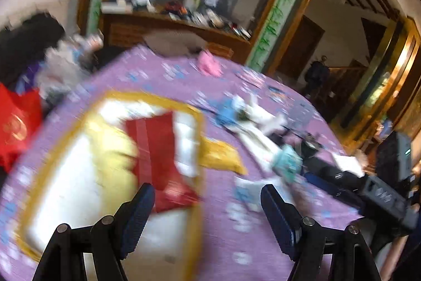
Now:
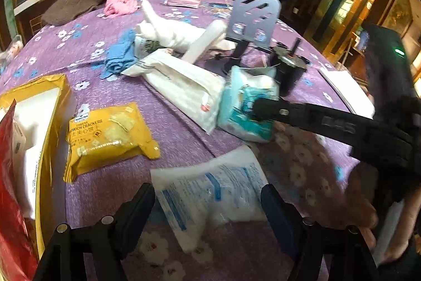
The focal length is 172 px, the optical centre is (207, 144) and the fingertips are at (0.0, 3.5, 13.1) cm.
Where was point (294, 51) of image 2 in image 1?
[316, 138]
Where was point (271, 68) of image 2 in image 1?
[299, 148]
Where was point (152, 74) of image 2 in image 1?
[244, 134]
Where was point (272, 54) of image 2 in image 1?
[302, 139]
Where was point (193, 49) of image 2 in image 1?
[267, 128]
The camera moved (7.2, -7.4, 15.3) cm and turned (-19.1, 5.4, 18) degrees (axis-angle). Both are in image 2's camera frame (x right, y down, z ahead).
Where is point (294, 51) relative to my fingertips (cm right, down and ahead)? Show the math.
Same point in image 1: (316, 138)
Lens distortion: too large to triangulate
Depth ≈ 17.6 cm
Right of the camera ≈ 11.2 cm
Down from the camera ≈ -11.9 cm
Offset = (right, down, depth) - fingertips = (11.2, -11.9, 17.6) - (0.0, 3.5, 13.1) = (11.2, -15.4, 4.5) cm
Would closing now pinch that exact spot? no
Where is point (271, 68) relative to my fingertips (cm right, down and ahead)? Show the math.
Same point in image 1: (299, 148)
Lens distortion: too large to triangulate
Depth ≈ 18.5 cm
Right of the camera ≈ 7.8 cm
Down from the camera ≈ -9.2 cm
Offset = (right, down, depth) - fingertips = (7.8, -9.2, 18.5) - (0.0, 3.5, 13.1) = (7.8, -12.7, 5.4) cm
Would closing now pinch that exact spot? no
